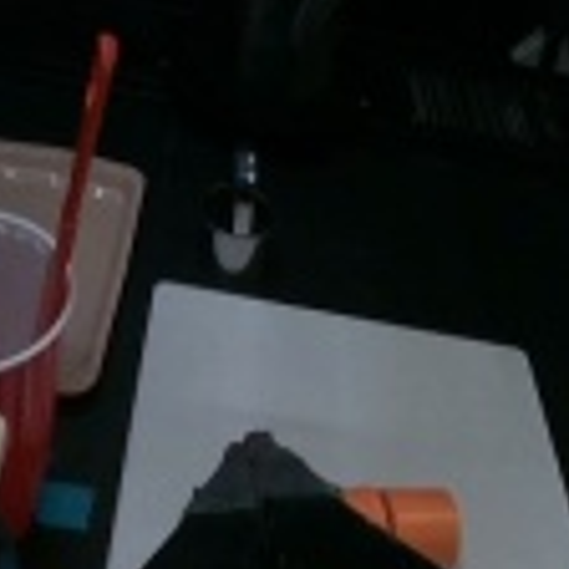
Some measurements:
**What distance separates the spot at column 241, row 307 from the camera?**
55.4 cm

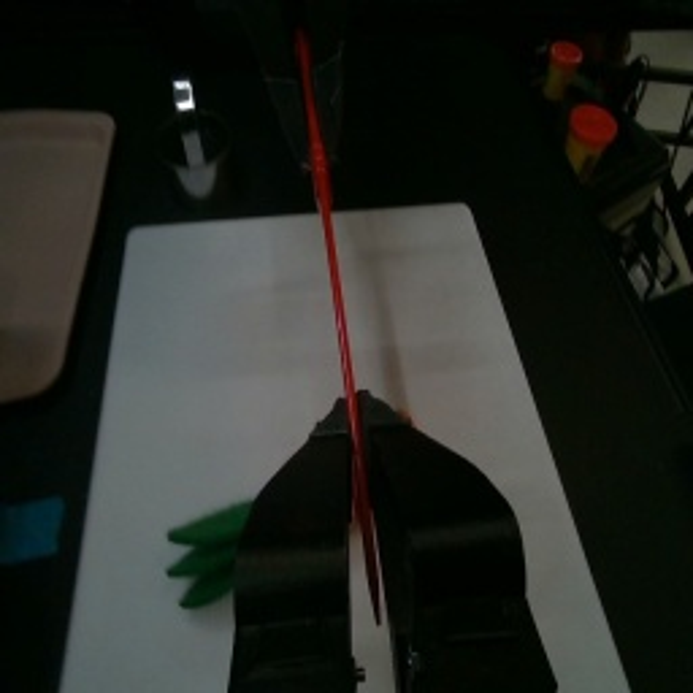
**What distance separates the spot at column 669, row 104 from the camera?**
107.9 cm

